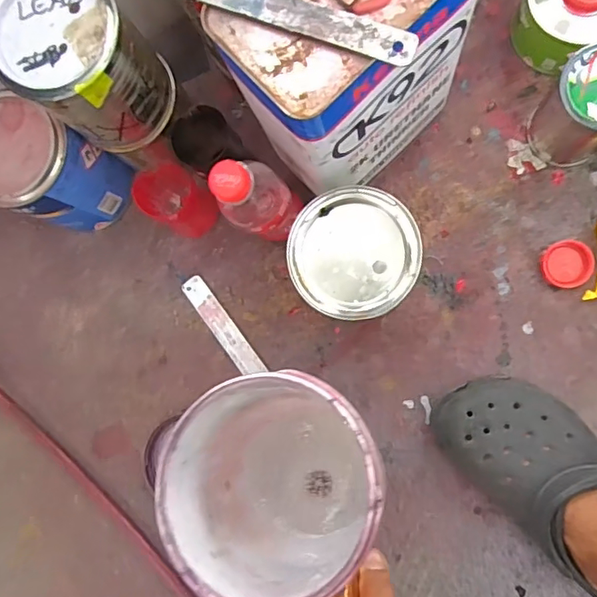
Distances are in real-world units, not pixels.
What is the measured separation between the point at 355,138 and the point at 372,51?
9.1cm

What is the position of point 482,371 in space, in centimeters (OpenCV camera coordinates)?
(18.6, 7.4, 52.5)

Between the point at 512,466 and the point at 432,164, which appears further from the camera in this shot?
the point at 432,164

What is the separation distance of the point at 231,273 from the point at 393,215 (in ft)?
0.722

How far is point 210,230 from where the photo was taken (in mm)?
584

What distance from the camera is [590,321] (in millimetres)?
513

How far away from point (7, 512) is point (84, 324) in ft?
0.781

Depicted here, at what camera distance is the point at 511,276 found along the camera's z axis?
52.8cm

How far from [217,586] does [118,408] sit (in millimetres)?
404

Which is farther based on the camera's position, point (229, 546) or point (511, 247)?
point (511, 247)

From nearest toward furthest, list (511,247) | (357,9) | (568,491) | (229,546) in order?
(229,546) < (357,9) < (568,491) < (511,247)

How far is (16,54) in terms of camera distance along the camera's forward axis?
15.17 inches

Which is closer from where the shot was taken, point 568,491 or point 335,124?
point 335,124

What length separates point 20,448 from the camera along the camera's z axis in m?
0.600

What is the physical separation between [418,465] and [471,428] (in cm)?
7.9

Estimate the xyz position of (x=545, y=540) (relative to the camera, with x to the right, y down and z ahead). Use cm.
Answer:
(21.1, 20.7, 44.0)

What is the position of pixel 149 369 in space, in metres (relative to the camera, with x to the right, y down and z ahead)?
(-0.166, 0.079, 0.581)

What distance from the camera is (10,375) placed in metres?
0.608

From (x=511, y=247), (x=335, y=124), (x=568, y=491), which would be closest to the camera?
(x=335, y=124)

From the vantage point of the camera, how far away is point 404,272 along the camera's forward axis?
0.423 meters

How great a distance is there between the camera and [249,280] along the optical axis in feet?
1.884

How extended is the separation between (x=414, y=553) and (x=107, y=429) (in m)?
0.357

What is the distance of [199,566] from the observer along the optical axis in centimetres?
22.7
